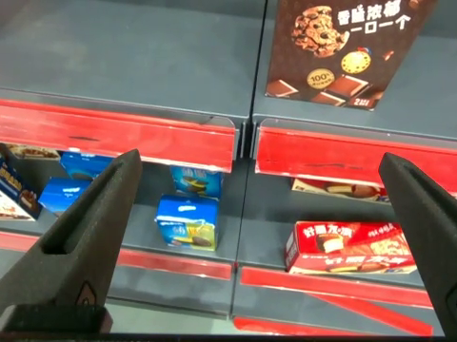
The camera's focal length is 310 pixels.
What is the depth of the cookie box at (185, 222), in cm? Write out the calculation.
Physical span ≈ 9.7 cm
Endpoints: (155, 220), (215, 224)
Span in pixels = √((215 - 155)² + (224 - 220)²) = 60 px
Depth = focal length × physical span / span in pixels = 310 × 9.7 / 60 = 50.1 cm
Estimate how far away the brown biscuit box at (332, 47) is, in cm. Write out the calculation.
Physical span ≈ 8.7 cm
Endpoints: (273, 41), (403, 55)
Span in pixels = √((403 - 273)² + (55 - 41)²) = 131 px
Depth = focal length × physical span / span in pixels = 310 × 8.7 / 131 = 20.6 cm
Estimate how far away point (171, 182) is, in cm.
66.1
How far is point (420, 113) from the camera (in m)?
0.255
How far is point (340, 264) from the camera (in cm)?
53.6
